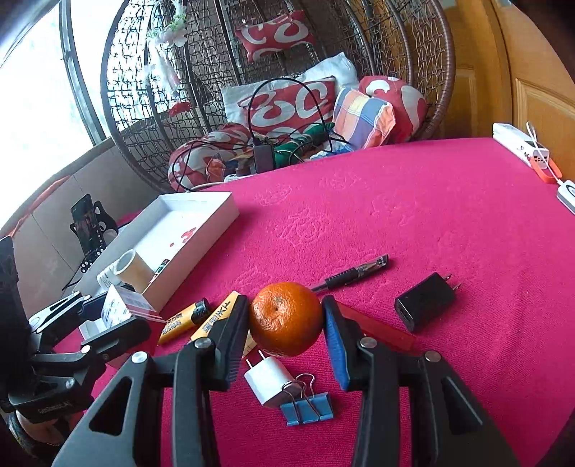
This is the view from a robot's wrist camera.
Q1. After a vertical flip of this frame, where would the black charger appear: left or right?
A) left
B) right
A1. B) right

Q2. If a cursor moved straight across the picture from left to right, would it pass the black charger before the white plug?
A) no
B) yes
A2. A) no

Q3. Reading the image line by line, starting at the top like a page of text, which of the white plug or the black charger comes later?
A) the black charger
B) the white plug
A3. B) the white plug

